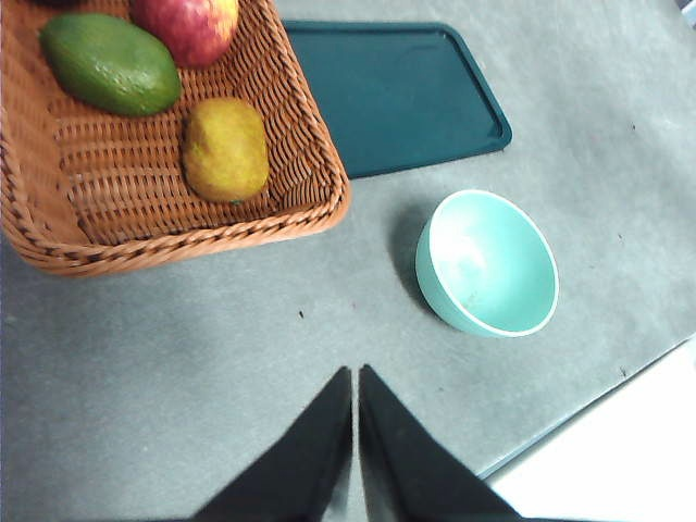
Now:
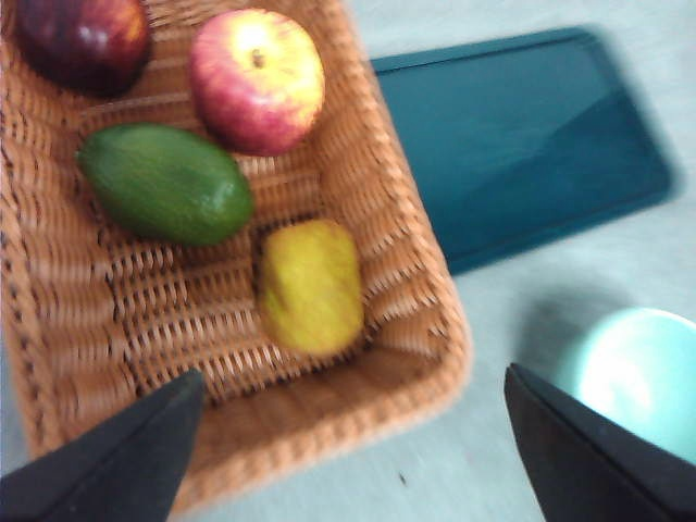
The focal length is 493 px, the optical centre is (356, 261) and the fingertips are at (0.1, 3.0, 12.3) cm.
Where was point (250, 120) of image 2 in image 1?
[181, 19]
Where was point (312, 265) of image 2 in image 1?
[229, 122]
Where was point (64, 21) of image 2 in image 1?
out of view
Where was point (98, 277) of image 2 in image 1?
[48, 135]
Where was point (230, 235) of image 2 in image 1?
[161, 114]
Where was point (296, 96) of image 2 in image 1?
[217, 6]
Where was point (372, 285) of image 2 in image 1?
[276, 164]
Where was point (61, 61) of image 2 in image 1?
out of view
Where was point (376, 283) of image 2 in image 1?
[279, 162]
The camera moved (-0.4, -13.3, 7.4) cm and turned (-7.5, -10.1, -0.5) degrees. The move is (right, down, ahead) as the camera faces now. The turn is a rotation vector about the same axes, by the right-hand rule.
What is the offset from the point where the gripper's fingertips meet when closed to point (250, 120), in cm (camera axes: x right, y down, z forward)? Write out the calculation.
In image 1: (181, 19)
Lens distortion: small
Without the rotation = (181, 19) rotated by (7.5, 10.1, 0.5) degrees = (267, -54)
Parallax in y = -54 − 120 = -174 px
Pixels from centre = -54 − 261 = -315 px
Depth = (focal length × move down − pixels from centre × move ahead) / parallax = (493 × (-13.3) − (-315) × 7.4) / (-174) = (-6556.9 − (-2331)) / (-174) = -4225.9 / (-174) = 24.3 cm
Right of the camera = (x − centre x) × depth / focal length = (250 − 356) × 24.3 / 493 = -5.2 cm
Down from the camera = (y − centre y) × depth / focal length = (120 − 261) × 24.3 / 493 = -6.9 cm
Offset = (right, down, depth) − fingertips = (-5.2, -6.9, 24.3) − (0.1, 3.0, 12.3) = (-5.3, -9.9, 12.0) cm
Between the fingers? no
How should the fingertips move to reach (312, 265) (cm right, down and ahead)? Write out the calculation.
In image 1: (229, 122)
Lens distortion: small
Without the rotation = (229, 122) rotated by (7.5, 10.1, 0.5) degrees = (316, 54)
Parallax in y = 54 − 265 = -211 px
Pixels from centre = 54 − 261 = -207 px
Depth = (focal length × move down − pixels from centre × move ahead) / parallax = (493 × (-13.3) − (-207) × 7.4) / (-211) = (-6556.9 − (-1531.8)) / (-211) = -5025.1 / (-211) = 23.8 cm
Right of the camera = (x − centre x) × depth / focal length = (312 − 356) × 23.8 / 493 = -2.1 cm
Down from the camera = (y − centre y) × depth / focal length = (265 − 261) × 23.8 / 493 = 0.2 cm
Offset = (right, down, depth) − fingertips = (-2.1, 0.2, 23.8) − (0.1, 3.0, 12.3) = (-2.2, -2.8, 11.5) cm
Between the fingers? no
